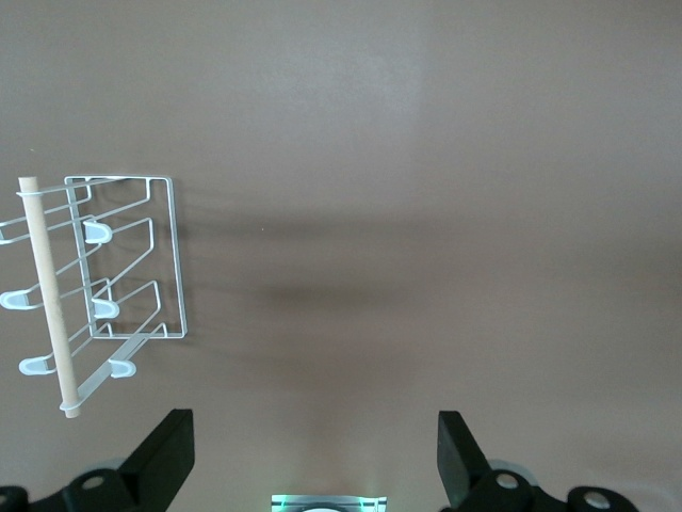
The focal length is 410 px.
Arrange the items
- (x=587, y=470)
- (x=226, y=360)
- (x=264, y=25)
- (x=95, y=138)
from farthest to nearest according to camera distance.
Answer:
(x=587, y=470) > (x=226, y=360) > (x=95, y=138) > (x=264, y=25)

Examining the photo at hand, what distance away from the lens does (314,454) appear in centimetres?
66.7

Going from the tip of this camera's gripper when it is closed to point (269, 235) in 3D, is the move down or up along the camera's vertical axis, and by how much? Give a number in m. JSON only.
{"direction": "up", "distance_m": 0.097}

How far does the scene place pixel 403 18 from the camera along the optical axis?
483 mm

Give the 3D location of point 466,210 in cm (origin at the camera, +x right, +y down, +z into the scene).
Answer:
(16.3, -6.7, 55.3)

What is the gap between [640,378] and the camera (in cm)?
63.7

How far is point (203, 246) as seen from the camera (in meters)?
0.560

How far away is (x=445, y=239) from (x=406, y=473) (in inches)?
15.79

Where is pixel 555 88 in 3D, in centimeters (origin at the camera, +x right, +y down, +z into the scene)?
(26.3, -21.4, 50.9)

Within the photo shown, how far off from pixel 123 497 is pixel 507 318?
0.582m

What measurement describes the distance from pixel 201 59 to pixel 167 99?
0.212 ft

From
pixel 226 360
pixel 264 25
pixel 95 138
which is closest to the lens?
pixel 264 25

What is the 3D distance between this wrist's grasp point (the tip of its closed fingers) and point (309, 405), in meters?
0.504

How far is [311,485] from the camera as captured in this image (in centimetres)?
68.6

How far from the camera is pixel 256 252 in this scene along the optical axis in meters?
0.564

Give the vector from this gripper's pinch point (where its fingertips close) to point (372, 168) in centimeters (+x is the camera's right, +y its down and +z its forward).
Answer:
(4.7, -18.2, 36.9)

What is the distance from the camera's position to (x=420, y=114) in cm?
51.5

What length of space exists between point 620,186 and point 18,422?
94.7 centimetres

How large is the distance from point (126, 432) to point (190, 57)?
56.1cm

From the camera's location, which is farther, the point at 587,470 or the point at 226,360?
the point at 587,470

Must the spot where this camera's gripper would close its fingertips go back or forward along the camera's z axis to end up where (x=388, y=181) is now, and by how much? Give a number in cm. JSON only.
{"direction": "forward", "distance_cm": 37.5}

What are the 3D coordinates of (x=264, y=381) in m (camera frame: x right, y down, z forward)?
(-0.120, 0.182, 0.624)

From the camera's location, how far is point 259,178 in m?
0.534

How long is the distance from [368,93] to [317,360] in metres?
0.376

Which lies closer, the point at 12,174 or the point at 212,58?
the point at 212,58

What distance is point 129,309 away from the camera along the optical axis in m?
0.584

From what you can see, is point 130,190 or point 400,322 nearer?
point 130,190
